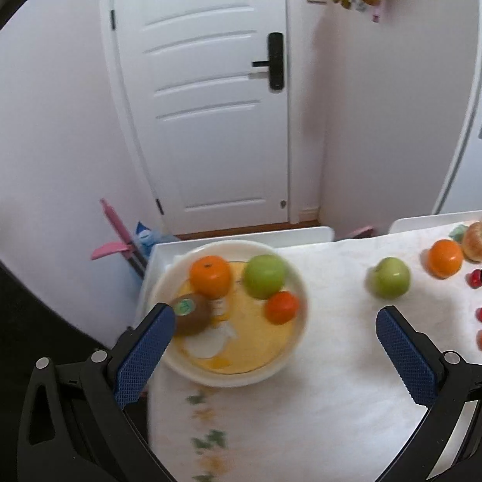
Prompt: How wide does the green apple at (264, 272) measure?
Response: 5.0 centimeters or so.

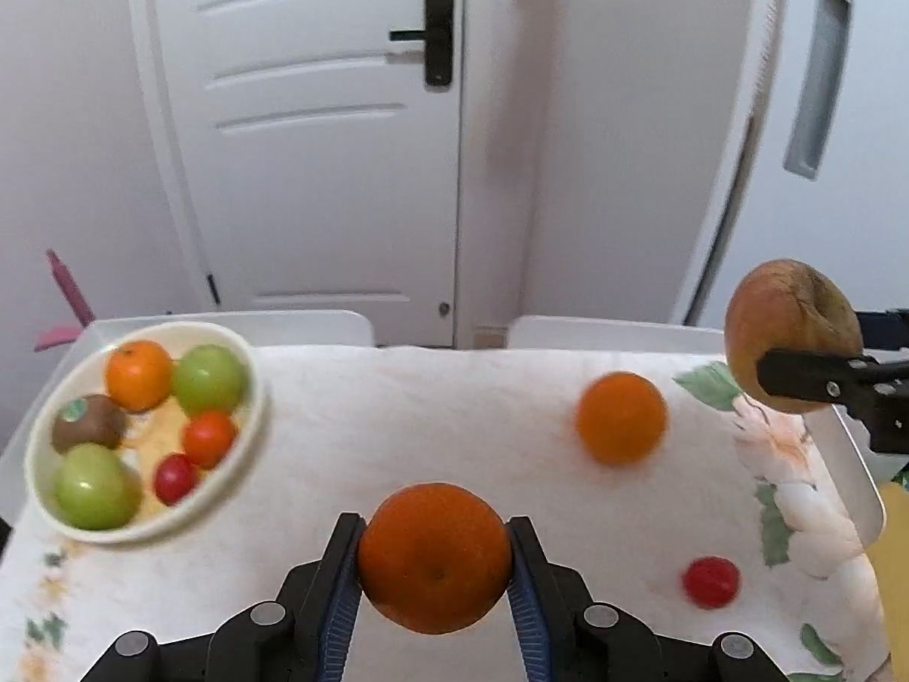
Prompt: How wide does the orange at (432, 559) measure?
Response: 3.3 centimeters or so.

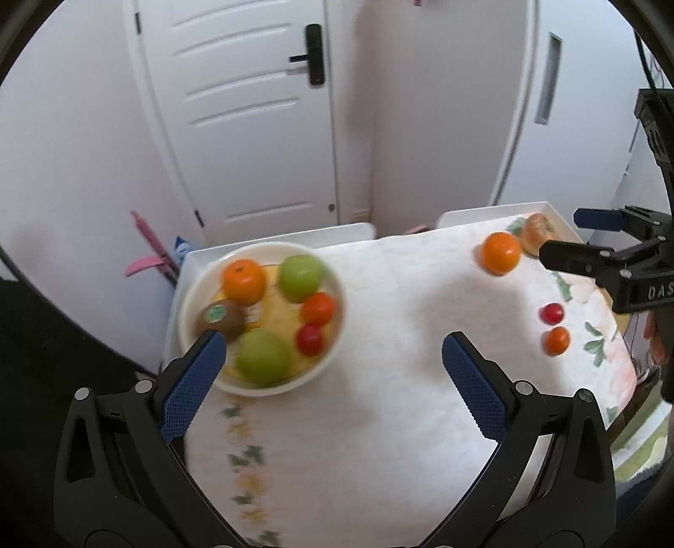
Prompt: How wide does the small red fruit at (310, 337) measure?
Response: 2.7 centimeters or so.

